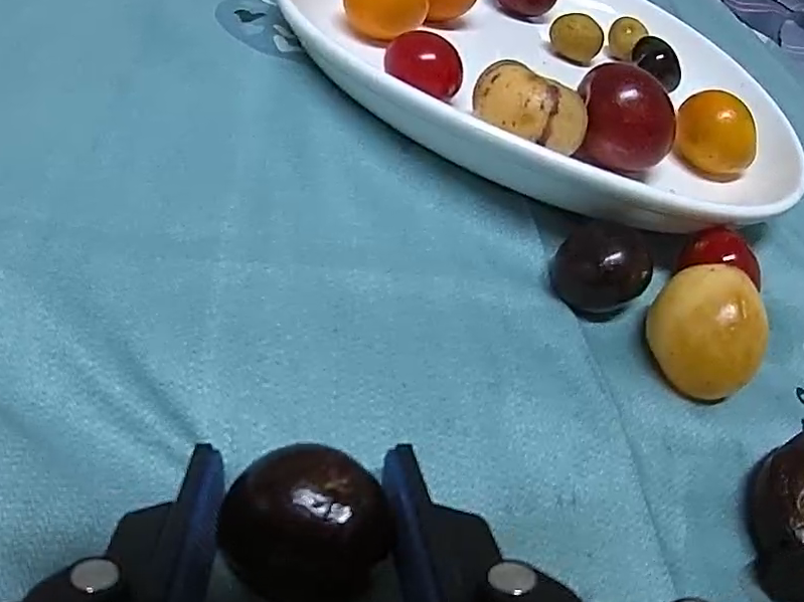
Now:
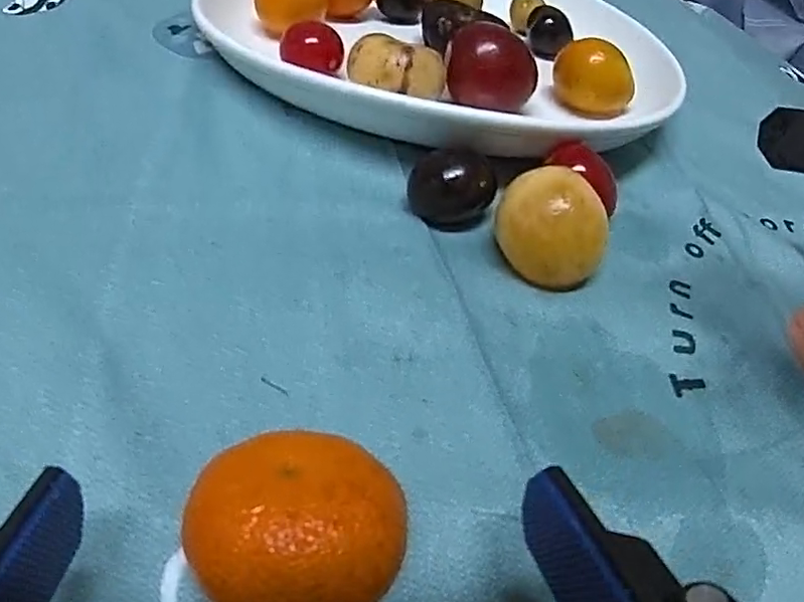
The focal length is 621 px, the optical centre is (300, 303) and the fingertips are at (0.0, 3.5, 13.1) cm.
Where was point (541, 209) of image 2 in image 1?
[715, 320]
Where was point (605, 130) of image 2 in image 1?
[750, 211]
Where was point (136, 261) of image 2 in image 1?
[236, 350]
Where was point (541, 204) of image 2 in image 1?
[715, 313]
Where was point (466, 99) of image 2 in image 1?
[601, 152]
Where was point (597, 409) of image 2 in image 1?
[742, 553]
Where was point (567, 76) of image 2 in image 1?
[692, 130]
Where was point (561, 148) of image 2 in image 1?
[713, 233]
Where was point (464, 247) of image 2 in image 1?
[613, 345]
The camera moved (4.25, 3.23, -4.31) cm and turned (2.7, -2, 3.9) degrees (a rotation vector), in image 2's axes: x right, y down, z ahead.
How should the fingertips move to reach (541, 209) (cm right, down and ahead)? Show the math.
Match in image 1: (715, 320)
Lens distortion: too large to triangulate
Estimated depth ≈ 17.9 cm
Right of the camera ≈ 7.4 cm
Down from the camera ≈ -2.9 cm
Offset = (right, down, depth) - fingertips = (7.4, -2.9, 17.9) - (0.0, 3.5, 13.1) = (7.4, -6.4, 4.8) cm
If I closed now, would that point be between the fingertips? no
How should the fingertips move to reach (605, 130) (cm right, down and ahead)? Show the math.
Match in image 1: (750, 211)
Lens distortion: too large to triangulate
Estimated depth ≈ 20.1 cm
Right of the camera ≈ 11.1 cm
Down from the camera ≈ -6.3 cm
Offset = (right, down, depth) - fingertips = (11.1, -6.3, 20.1) - (0.0, 3.5, 13.1) = (11.1, -9.8, 7.0) cm
If I closed now, would that point be between the fingertips? no
